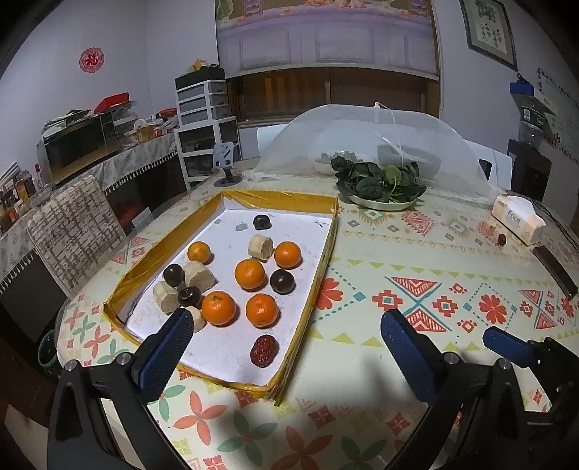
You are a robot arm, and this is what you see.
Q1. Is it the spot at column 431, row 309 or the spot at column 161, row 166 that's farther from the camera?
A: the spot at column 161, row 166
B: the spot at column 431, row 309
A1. A

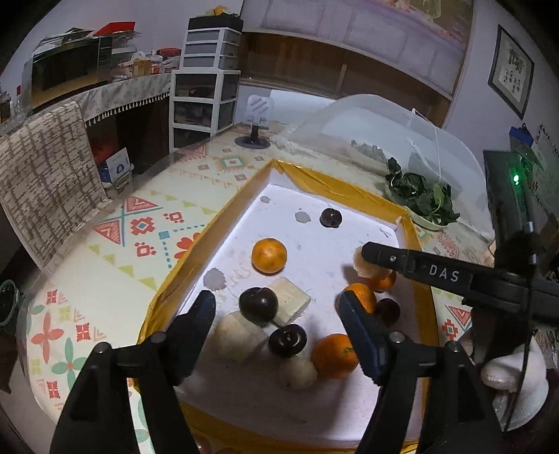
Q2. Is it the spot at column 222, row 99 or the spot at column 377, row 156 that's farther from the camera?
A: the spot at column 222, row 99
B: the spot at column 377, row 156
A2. A

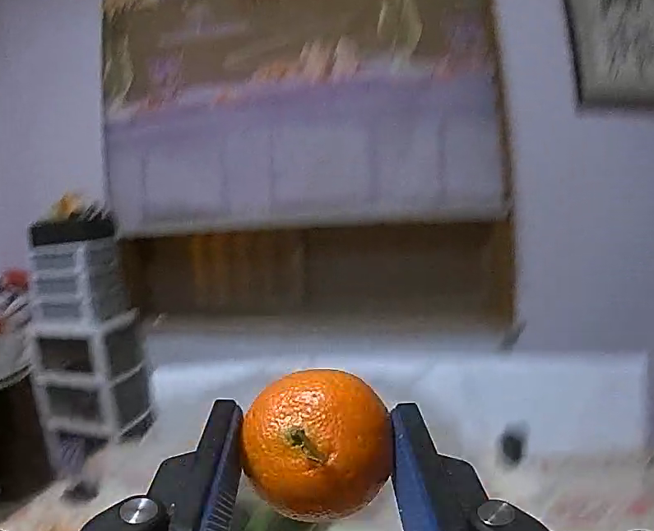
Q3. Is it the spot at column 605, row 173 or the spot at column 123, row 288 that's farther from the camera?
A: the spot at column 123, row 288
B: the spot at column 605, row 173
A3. A

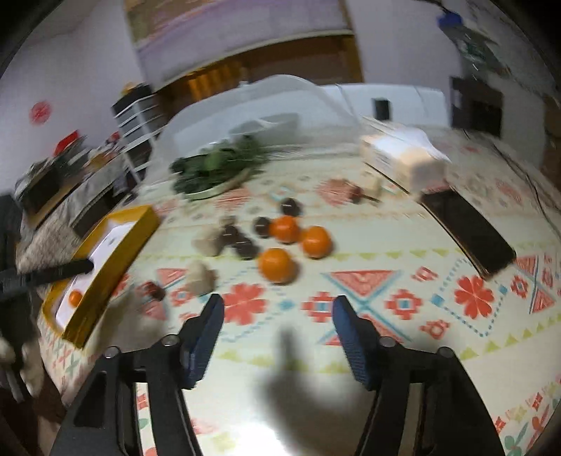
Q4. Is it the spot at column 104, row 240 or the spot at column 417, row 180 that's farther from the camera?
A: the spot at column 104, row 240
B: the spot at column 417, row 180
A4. A

